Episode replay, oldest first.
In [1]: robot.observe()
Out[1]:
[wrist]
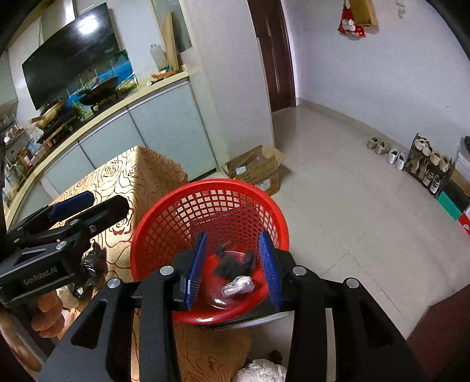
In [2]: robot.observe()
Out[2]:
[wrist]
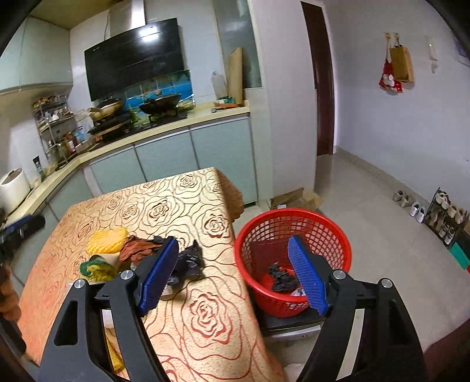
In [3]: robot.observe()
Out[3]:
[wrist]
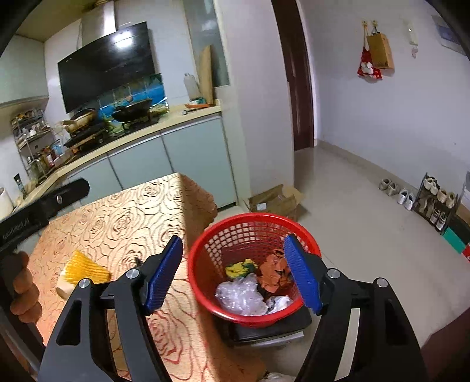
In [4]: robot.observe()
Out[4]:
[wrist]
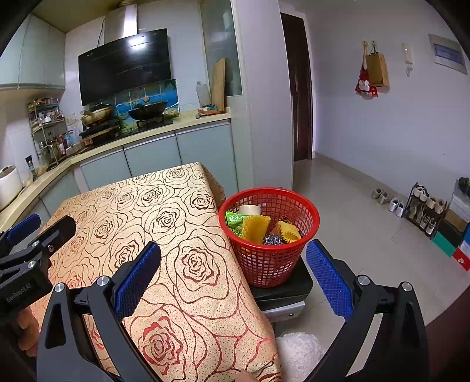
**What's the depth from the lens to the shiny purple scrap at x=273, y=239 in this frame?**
34.2 centimeters

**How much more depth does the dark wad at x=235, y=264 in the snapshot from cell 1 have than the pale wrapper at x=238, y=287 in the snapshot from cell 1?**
7.3 centimeters

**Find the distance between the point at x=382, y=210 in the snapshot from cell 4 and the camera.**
122.2 centimeters

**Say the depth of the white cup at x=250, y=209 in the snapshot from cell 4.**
39.7 centimeters

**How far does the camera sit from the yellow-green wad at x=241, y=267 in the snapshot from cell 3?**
33.7 centimeters

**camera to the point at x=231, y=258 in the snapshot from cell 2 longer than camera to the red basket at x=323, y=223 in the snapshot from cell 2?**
no

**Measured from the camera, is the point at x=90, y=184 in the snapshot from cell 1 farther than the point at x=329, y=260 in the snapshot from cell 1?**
no

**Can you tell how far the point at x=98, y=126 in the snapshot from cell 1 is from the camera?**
75.4 centimeters

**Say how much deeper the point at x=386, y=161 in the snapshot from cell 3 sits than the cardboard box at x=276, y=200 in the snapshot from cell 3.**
24.7 centimeters

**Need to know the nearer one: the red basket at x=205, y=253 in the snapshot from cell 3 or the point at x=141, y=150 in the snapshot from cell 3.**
the red basket at x=205, y=253 in the snapshot from cell 3

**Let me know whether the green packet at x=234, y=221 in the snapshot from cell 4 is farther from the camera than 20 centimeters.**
yes

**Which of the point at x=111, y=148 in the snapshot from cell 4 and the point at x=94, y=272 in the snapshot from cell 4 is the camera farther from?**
the point at x=111, y=148 in the snapshot from cell 4

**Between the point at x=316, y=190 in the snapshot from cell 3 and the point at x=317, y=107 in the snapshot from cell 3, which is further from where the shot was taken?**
the point at x=317, y=107 in the snapshot from cell 3

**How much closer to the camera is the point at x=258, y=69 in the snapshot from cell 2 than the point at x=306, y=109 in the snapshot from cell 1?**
111.8 centimeters

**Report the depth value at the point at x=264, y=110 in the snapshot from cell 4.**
94.5 centimeters

